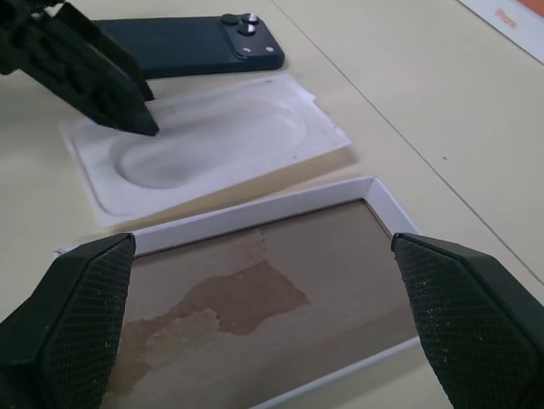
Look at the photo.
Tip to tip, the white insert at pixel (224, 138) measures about 0.172 metres.
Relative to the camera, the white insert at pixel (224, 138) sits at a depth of 0.257 metres.
